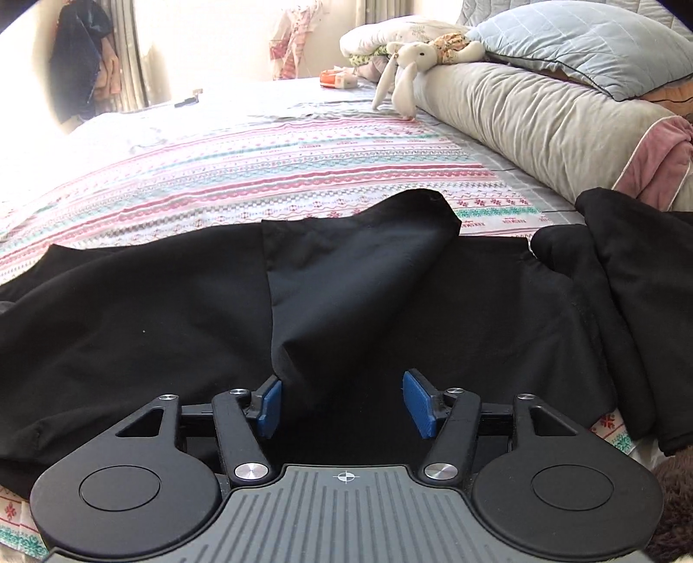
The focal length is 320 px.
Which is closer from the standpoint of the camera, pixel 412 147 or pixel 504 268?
pixel 504 268

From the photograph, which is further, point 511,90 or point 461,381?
point 511,90

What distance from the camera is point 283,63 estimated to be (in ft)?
6.143

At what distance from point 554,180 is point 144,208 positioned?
24.80 inches

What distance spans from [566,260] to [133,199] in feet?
1.954

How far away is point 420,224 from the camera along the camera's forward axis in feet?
0.959

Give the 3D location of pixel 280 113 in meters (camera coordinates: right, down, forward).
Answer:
(-0.183, -0.497, 0.746)

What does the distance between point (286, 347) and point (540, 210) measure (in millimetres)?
418

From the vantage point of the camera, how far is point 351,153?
0.508 metres

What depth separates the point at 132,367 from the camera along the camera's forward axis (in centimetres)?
20.2

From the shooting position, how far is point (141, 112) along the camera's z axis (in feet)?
3.645

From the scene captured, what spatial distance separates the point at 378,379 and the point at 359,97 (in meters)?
1.019

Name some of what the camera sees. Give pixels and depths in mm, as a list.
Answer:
- pants (346, 276): 243 mm

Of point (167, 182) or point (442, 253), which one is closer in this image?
point (442, 253)

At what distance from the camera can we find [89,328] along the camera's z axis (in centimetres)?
21.7

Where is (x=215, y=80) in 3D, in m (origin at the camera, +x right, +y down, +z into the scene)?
(-1.021, -1.678, 1.894)

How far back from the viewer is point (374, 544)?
4.0 cm

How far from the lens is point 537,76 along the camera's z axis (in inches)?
16.70
